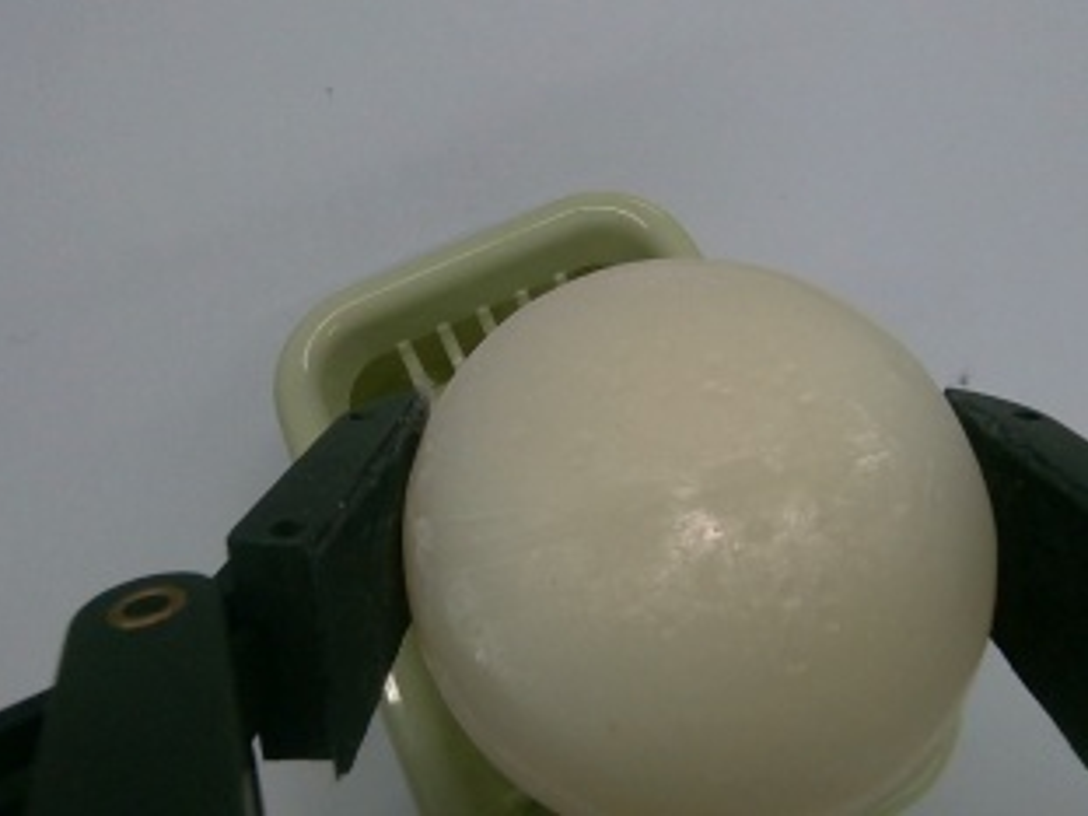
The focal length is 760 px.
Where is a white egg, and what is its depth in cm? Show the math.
Position in the image: (701, 520)
Endpoints: (407, 537), (991, 537)
Apparent span = 991 - 407 = 584 px
Actual span ≈ 6.0 cm
Distance from the camera = focal length * actual span / apparent span = 760 * 6.0 / 584 = 7.8 cm
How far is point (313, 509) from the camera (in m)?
0.071
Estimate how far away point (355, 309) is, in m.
0.145
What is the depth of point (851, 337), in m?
0.081
